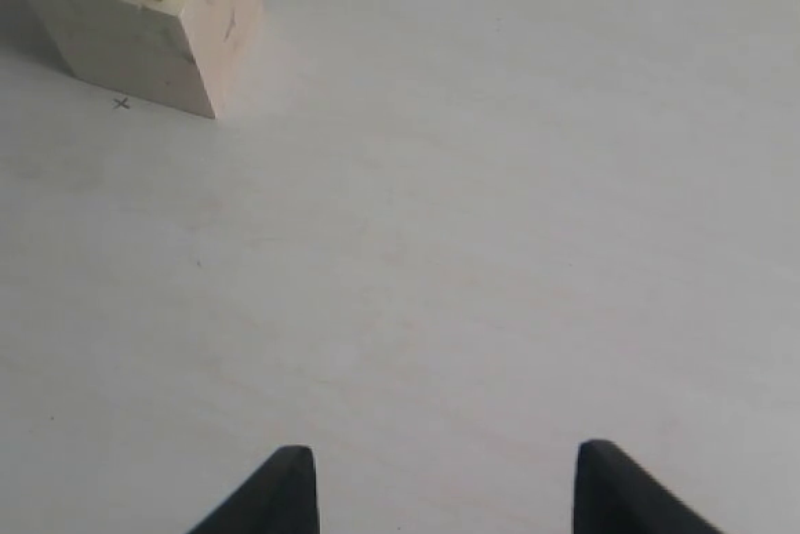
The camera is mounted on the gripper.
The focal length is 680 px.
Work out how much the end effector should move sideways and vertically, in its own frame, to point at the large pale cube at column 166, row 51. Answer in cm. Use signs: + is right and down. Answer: (-13.0, -7.2)
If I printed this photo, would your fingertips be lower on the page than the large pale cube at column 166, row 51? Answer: yes
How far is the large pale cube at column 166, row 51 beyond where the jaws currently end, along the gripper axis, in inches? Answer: 10.0
